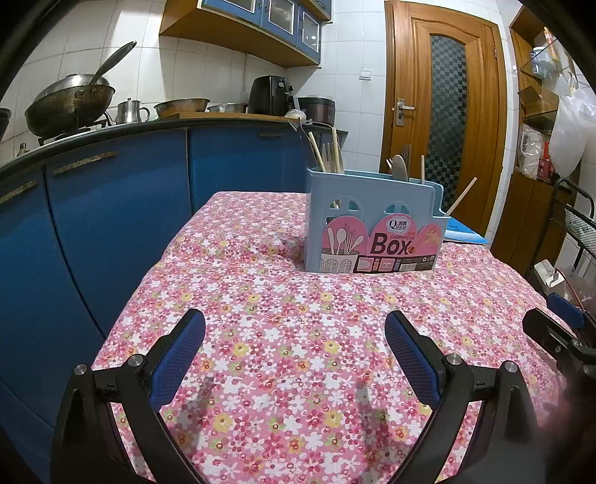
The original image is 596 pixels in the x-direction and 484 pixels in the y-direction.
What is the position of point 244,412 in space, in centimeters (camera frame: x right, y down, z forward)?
(-3.2, 10.2, 11.3)

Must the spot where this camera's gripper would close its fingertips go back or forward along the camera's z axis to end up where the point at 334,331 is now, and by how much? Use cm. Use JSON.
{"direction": "forward", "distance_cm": 5.1}

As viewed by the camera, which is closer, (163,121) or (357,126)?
(163,121)

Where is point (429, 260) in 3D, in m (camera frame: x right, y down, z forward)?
(0.178, 0.015, 0.272)

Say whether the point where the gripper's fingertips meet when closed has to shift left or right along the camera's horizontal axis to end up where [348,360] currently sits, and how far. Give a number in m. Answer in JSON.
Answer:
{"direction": "right", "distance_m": 0.039}

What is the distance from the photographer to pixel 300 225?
37.4 cm

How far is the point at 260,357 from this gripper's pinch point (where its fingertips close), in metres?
0.058

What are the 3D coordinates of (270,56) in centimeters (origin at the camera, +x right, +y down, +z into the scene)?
(-17.8, -127.2, 111.4)

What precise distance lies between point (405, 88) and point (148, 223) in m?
1.488

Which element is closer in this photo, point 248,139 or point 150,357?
point 150,357

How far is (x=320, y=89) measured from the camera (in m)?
1.384

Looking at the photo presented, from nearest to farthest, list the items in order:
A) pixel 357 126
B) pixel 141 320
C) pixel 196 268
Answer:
pixel 141 320 → pixel 196 268 → pixel 357 126

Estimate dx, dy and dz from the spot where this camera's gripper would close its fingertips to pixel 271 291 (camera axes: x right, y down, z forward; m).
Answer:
(-0.025, 0.008, 0.094)

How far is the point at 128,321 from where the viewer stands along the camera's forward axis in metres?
0.164

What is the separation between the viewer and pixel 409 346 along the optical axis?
0.264 ft

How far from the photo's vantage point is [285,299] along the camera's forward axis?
214mm

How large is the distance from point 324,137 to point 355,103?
18.45 inches

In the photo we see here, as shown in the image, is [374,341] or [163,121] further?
[163,121]

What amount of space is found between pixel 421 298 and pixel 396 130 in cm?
133.1

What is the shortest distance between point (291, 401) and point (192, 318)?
0.084 metres

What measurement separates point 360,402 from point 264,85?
1.316 meters

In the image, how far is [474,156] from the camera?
3.458 feet

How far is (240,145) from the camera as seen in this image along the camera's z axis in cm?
68.1

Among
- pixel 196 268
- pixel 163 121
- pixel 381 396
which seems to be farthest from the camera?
pixel 163 121

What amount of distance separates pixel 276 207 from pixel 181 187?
288 millimetres

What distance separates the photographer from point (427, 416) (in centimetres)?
10.4

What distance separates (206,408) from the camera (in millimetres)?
112
